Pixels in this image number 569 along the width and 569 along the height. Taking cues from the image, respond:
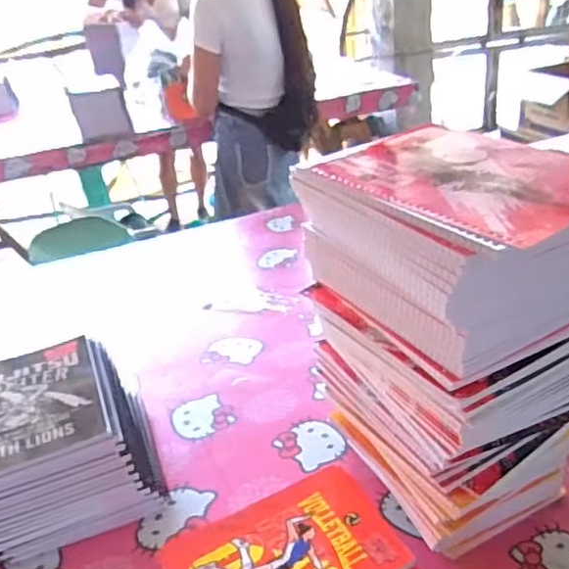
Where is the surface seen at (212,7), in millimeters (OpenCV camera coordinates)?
(-169, -705, 1769)

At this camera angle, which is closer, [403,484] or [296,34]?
[403,484]

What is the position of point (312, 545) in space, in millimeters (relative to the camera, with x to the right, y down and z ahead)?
(29, 251, 540)

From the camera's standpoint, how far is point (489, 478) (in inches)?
17.90

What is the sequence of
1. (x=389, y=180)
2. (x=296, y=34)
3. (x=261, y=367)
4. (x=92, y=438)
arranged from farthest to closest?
1. (x=296, y=34)
2. (x=261, y=367)
3. (x=92, y=438)
4. (x=389, y=180)

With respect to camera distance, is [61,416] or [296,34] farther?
[296,34]

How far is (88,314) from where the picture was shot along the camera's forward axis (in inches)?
43.32

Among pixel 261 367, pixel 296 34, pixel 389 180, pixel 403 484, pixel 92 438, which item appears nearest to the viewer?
pixel 389 180

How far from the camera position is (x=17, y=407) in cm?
63.6

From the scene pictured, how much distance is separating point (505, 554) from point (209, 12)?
5.316ft

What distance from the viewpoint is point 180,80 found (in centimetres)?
209.3

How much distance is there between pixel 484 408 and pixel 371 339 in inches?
4.48

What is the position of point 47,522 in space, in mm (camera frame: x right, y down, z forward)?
(-227, 238, 594)

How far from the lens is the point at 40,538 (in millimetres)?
596

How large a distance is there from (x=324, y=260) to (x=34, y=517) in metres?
0.374

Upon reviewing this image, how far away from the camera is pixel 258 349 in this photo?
883 millimetres

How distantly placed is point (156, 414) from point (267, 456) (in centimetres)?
17.1

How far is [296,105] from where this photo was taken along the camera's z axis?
1951 mm

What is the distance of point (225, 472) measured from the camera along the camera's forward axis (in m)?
0.668

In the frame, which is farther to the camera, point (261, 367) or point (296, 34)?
point (296, 34)

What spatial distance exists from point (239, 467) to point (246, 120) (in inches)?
56.43

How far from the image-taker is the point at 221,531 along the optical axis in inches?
22.67

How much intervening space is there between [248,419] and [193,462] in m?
0.091
